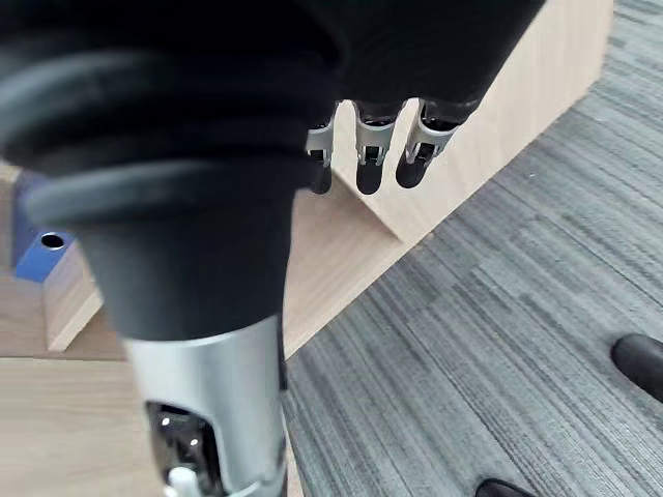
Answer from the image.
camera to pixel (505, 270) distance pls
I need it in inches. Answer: 22
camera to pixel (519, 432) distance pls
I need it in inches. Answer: 19
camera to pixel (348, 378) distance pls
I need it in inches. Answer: 26
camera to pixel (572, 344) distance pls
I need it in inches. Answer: 19
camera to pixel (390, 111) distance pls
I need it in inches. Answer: 5
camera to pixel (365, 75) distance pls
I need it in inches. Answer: 3
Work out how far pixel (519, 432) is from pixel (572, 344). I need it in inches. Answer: 6
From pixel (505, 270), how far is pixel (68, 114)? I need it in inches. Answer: 25
